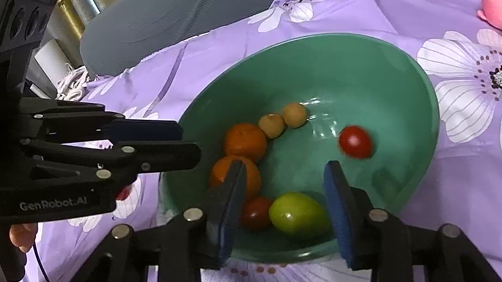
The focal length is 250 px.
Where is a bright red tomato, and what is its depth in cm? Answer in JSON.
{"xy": [354, 140], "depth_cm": 19.6}
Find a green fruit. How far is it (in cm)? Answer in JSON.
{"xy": [295, 214], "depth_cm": 15.9}
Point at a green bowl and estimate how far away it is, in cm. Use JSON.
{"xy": [347, 78], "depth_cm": 24.0}
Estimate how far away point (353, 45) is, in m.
0.22
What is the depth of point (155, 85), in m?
0.46
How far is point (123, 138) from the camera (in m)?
0.14
